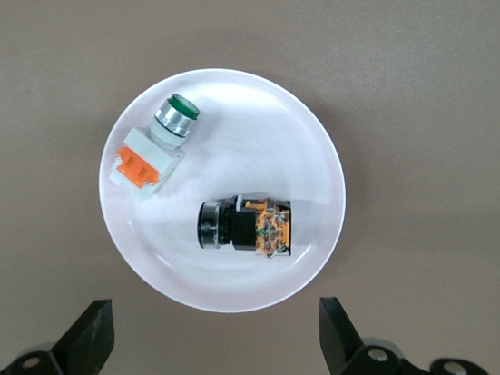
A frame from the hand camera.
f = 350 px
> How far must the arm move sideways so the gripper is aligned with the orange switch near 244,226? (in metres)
0.016 metres to the right.
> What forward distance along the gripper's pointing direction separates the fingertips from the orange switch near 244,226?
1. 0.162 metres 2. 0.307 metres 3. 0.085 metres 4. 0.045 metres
3
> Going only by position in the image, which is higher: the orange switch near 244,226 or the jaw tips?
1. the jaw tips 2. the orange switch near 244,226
2
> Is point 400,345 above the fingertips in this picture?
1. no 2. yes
1
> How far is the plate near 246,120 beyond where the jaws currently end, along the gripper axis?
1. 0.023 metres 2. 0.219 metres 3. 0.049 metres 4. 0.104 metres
4
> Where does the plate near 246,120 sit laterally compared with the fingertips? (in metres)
0.017 metres to the right.
